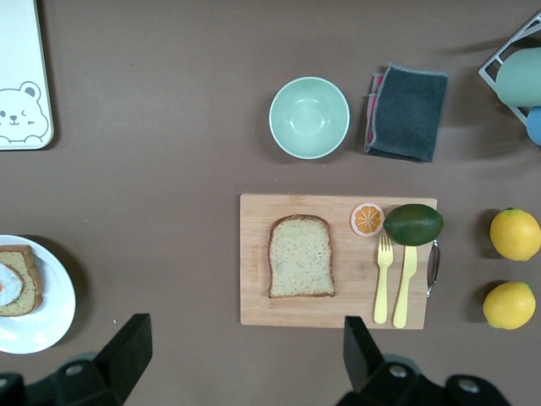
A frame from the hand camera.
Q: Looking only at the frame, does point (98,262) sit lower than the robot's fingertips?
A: No
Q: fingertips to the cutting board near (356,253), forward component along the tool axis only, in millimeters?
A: 391 millimeters
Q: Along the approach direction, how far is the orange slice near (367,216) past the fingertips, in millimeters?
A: 383 millimeters
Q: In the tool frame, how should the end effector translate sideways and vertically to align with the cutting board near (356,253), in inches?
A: 6.2 inches to the right; 2.8 inches down
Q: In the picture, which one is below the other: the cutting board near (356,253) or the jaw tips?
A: The jaw tips
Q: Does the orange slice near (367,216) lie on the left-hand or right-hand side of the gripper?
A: Right
